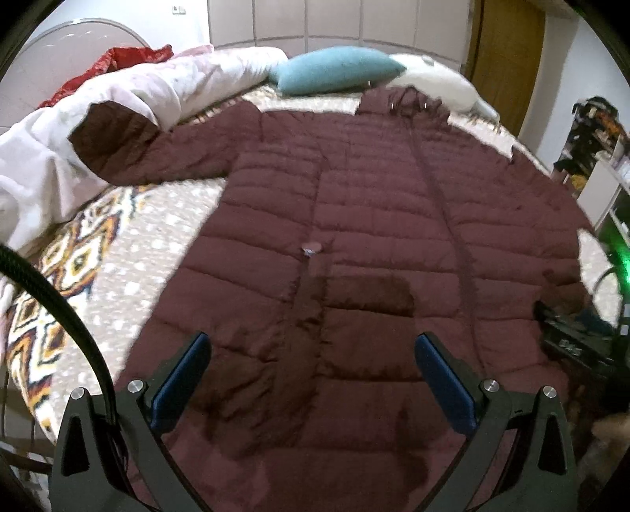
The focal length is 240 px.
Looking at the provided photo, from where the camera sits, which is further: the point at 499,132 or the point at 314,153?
the point at 499,132

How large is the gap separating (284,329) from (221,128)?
12.94 inches

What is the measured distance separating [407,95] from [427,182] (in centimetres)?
37.9

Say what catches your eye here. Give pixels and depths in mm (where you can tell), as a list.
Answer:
- teal pillow [335, 71]: 570 mm
- bunched white duvet [47, 157]
- large maroon quilted jacket [374, 220]: 227 mm
- patterned beige bedspread [102, 271]

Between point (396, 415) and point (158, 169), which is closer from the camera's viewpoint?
point (396, 415)

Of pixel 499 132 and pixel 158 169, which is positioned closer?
pixel 158 169

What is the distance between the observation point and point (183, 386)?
7.7cm

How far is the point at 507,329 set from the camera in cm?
15.3

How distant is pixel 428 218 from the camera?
231 millimetres

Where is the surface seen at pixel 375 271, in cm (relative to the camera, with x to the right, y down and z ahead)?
(5.1, 0.7, 19.2)

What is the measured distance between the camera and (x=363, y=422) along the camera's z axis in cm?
12.1

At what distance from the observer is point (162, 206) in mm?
273

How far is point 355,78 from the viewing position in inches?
23.61

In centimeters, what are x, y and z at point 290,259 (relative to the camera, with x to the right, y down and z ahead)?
(-1.9, -0.3, 19.9)

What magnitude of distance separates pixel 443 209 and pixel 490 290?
110 millimetres

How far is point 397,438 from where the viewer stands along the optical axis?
0.369 ft

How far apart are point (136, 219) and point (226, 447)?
29.8 cm

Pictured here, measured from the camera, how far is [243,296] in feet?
0.57
